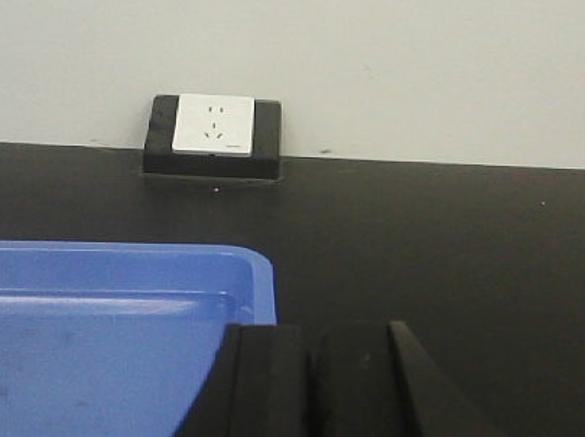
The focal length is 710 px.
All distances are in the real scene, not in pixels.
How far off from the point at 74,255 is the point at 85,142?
1.202 feet

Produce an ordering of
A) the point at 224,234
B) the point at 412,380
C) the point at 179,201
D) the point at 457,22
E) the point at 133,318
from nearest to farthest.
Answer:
the point at 412,380 → the point at 133,318 → the point at 224,234 → the point at 179,201 → the point at 457,22

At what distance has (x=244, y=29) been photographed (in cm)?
80.6

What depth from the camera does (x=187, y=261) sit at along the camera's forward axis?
1.735ft

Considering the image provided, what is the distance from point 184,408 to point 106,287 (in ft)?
0.481

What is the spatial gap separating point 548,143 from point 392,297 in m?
0.418

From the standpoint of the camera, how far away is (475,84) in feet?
2.729

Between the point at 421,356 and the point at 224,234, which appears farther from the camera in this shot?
the point at 224,234

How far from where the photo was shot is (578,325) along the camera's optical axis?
52.7 cm

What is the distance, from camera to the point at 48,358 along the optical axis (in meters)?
0.452

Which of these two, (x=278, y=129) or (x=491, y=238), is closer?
(x=491, y=238)

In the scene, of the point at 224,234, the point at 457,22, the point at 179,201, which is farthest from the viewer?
the point at 457,22

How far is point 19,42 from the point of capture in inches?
31.95

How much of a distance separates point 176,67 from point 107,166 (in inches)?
5.50

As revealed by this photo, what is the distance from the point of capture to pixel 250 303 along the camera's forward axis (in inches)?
19.15

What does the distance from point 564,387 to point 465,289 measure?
129mm

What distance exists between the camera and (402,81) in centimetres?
83.0

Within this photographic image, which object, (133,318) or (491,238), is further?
(491,238)

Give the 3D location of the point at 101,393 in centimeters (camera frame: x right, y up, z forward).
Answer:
(-11.0, -10.1, 42.4)

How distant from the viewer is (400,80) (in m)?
0.830

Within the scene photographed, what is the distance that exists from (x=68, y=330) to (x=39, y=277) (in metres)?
0.061

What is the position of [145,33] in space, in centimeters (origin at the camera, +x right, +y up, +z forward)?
(-16.6, 20.9, 80.8)

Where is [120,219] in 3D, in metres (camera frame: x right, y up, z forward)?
(-0.157, -0.001, 0.661)
